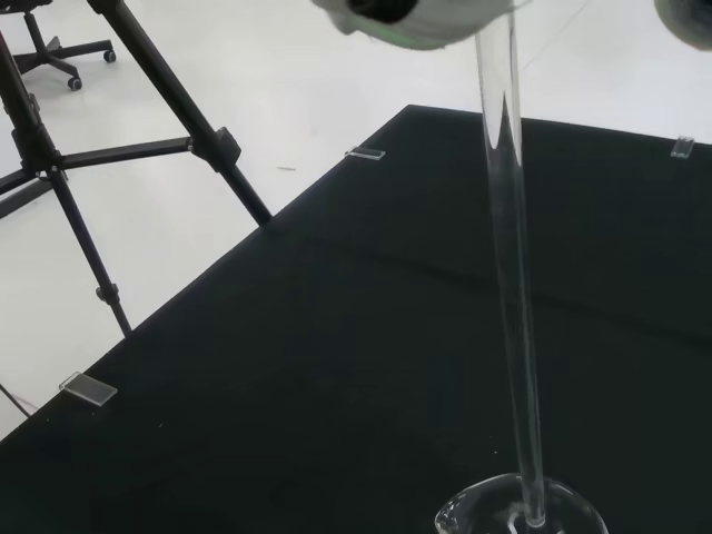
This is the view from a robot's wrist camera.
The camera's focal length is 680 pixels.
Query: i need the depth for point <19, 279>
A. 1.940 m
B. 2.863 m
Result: A
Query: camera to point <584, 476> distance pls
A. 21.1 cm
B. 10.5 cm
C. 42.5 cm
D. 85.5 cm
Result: C
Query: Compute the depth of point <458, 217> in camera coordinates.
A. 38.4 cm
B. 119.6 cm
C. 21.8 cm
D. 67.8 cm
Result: D
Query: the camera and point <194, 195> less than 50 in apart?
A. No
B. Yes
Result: A
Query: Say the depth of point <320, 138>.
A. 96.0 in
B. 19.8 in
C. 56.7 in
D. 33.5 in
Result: A
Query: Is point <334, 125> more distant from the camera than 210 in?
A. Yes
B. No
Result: B
